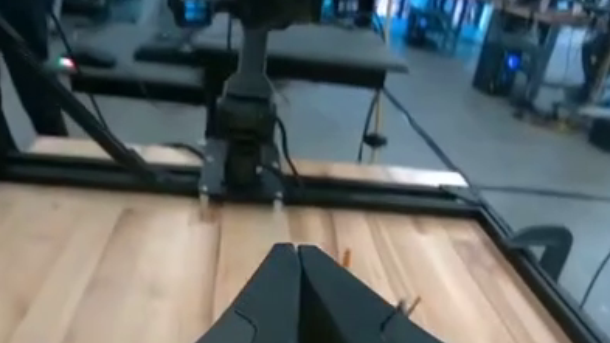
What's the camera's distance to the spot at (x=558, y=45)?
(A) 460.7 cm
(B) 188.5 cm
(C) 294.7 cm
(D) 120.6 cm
A
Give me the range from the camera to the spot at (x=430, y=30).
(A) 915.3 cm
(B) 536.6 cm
B
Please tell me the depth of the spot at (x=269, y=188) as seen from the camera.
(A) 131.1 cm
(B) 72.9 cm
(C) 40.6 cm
B
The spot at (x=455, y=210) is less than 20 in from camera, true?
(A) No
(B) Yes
A
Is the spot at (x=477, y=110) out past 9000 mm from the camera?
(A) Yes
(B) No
B
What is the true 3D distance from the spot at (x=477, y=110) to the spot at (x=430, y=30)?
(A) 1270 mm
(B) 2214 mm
A
